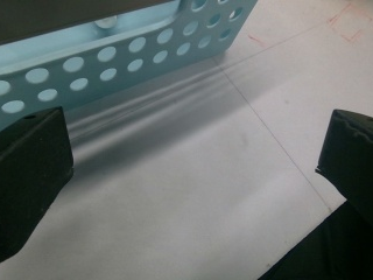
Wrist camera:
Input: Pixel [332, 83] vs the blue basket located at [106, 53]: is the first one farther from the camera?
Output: Yes.
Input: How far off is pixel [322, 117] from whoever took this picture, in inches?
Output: 6.7 in.
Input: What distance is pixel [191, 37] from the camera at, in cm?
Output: 13.6 cm.
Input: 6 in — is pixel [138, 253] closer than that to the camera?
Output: Yes.
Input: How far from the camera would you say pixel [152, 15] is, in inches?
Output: 6.8 in.
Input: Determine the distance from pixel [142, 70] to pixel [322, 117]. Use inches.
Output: 4.8 in.
